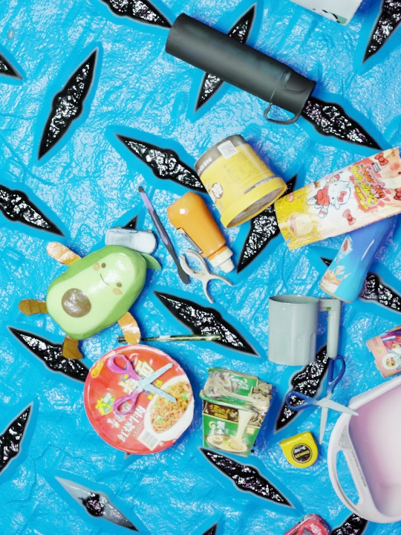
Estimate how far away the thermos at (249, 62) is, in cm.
109.0
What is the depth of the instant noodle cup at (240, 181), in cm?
109.2
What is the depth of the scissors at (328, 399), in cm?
110.5
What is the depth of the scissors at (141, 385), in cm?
114.0
